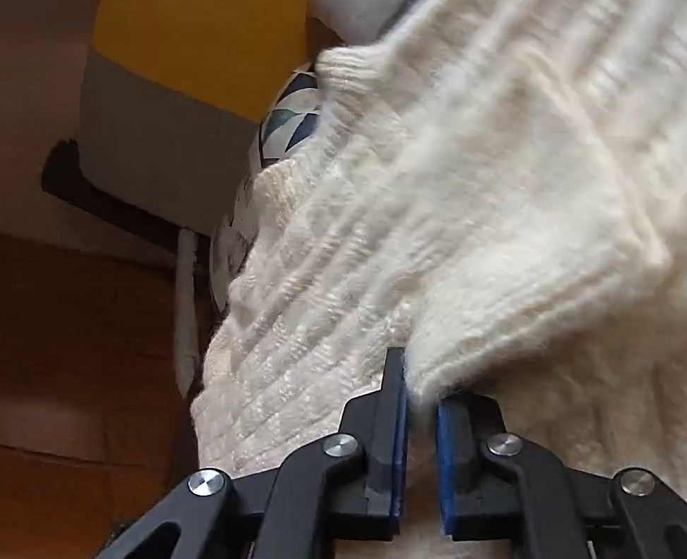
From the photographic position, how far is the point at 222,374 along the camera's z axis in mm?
253

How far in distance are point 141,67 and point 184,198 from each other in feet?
1.133

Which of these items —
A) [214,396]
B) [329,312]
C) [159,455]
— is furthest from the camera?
[159,455]

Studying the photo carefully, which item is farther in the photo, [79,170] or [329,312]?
[79,170]

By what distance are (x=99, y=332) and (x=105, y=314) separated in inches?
2.98

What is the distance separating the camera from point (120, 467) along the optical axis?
108.8cm

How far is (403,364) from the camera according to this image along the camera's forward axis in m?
0.113

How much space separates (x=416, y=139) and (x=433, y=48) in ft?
0.139

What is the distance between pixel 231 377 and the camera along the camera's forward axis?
0.241 m

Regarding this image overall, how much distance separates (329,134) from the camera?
0.219 meters

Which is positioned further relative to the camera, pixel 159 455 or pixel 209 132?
pixel 159 455

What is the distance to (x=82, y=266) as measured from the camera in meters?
1.413

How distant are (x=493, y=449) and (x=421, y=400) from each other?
0.096ft

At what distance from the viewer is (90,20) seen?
32.43 inches

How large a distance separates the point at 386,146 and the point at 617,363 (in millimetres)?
127

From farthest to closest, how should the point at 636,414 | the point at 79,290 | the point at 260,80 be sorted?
the point at 79,290 → the point at 260,80 → the point at 636,414

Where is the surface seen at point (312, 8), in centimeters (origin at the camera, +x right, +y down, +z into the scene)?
(-7.0, -44.9, 62.7)

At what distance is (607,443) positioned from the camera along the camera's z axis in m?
0.081

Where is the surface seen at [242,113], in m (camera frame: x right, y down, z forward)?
(-0.216, -0.329, 0.825)

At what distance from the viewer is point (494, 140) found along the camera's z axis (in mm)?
115

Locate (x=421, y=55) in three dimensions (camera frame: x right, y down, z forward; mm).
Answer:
(30, -93, 161)

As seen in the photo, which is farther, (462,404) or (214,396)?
(214,396)

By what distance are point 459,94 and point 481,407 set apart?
105mm
